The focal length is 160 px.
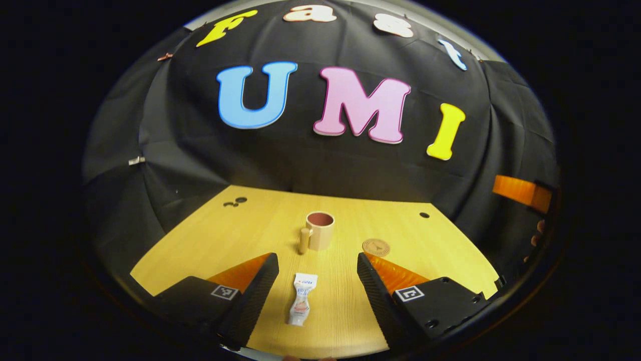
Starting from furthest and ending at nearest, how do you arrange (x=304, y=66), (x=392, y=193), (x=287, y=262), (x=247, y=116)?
(x=392, y=193)
(x=247, y=116)
(x=304, y=66)
(x=287, y=262)

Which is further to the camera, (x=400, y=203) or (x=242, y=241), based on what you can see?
(x=400, y=203)

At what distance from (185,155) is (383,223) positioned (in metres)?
0.956

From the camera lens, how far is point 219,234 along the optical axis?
0.404 m

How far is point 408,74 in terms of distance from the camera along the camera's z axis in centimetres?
40.9

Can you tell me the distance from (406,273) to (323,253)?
349mm

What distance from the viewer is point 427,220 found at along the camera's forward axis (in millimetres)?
586

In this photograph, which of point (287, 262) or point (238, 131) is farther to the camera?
point (238, 131)

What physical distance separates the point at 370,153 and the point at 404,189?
0.270 meters

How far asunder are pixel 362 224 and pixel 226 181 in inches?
25.93

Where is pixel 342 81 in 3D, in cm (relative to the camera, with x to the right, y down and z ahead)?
(7.7, -40.9, 45.2)

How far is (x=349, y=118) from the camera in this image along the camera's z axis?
525 mm

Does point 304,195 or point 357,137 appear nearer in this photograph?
point 357,137

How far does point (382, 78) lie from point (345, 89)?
155 millimetres

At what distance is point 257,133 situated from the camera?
57.0 cm

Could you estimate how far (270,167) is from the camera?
0.657m

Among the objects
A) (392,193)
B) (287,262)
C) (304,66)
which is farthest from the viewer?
(392,193)

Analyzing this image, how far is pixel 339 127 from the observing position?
1.791 feet

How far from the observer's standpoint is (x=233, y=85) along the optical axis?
44.1cm

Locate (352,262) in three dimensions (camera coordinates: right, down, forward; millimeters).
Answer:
(86, 238, 381)

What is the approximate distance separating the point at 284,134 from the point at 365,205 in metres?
0.486

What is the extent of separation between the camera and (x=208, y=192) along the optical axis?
681 mm

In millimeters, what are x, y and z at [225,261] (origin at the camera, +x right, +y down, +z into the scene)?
(-244, 224, 313)
